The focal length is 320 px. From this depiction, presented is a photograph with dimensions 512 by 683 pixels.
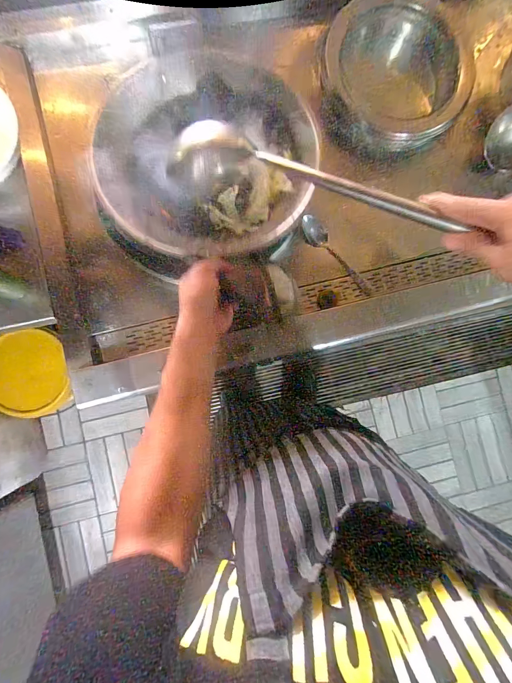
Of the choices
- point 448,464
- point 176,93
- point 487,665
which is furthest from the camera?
point 448,464

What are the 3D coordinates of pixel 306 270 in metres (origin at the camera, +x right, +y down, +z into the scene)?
(0.102, -0.145, 0.655)

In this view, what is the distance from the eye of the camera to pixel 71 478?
132.3cm

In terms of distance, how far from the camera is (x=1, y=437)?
106.0cm

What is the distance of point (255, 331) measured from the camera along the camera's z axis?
47.2cm

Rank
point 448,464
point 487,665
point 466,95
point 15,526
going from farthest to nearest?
point 448,464 → point 15,526 → point 466,95 → point 487,665

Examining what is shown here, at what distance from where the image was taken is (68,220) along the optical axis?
61.4 cm

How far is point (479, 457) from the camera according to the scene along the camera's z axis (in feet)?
4.71

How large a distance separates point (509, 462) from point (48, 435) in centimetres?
195.7

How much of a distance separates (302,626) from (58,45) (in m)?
0.94

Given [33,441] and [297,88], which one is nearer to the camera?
[297,88]

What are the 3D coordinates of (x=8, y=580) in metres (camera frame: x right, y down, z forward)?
(-0.800, 0.769, 1.049)

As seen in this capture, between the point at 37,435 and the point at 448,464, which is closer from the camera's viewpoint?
the point at 37,435

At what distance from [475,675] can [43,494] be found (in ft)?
4.91

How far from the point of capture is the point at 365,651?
177mm

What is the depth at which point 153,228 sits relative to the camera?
49.8 centimetres

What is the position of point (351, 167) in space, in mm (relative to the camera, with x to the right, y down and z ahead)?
(210, -380, 707)

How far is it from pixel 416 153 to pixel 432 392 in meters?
1.03

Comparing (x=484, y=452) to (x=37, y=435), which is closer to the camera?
(x=37, y=435)

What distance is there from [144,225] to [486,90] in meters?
0.82

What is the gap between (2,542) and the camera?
3.465 feet

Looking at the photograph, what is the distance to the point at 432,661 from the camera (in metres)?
0.18

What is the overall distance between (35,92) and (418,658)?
94.1 centimetres
